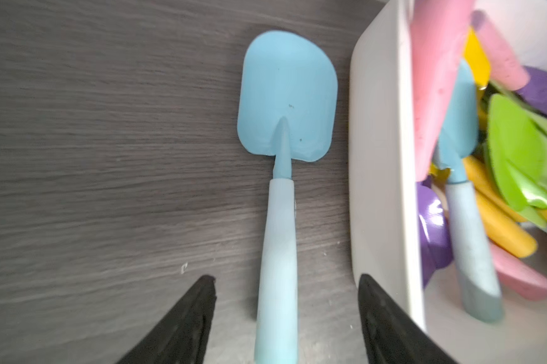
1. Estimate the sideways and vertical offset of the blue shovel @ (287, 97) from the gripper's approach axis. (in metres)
0.004 m right; 0.064 m up.
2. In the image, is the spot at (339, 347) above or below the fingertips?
Below.
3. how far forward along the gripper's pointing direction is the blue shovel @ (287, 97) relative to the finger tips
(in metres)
About 0.097 m.
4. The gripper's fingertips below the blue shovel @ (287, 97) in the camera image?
Yes.
